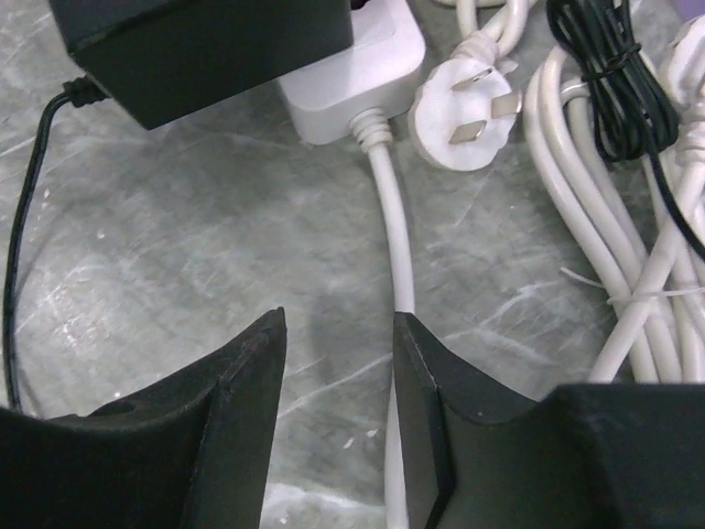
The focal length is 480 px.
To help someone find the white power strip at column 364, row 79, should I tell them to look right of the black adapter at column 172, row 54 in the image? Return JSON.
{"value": "yes"}
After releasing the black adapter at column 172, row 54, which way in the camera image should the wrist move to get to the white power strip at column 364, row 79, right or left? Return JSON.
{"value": "right"}
